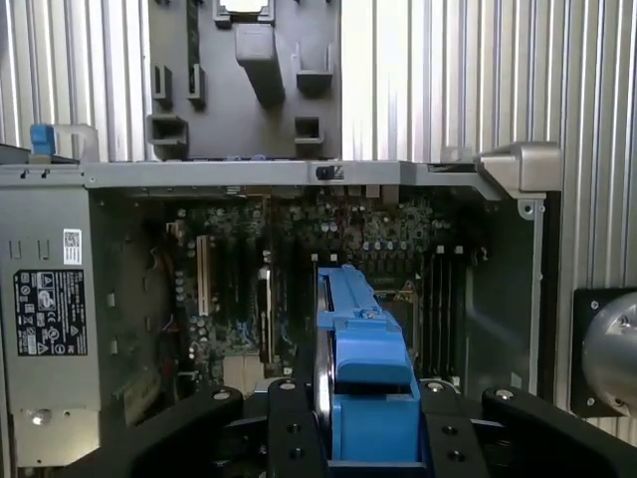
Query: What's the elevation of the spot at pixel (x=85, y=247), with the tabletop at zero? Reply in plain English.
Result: It's 17 cm up.
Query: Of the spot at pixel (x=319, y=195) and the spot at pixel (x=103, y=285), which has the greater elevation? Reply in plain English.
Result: It's the spot at pixel (x=103, y=285).
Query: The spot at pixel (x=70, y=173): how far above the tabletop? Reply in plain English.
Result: It's 17 cm up.
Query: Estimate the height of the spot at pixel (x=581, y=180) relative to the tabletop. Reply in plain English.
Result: It's 0 cm up.
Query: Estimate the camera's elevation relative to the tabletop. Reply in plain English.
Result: The camera is at 45 cm.
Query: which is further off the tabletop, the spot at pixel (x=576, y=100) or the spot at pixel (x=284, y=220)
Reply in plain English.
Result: It's the spot at pixel (x=284, y=220).
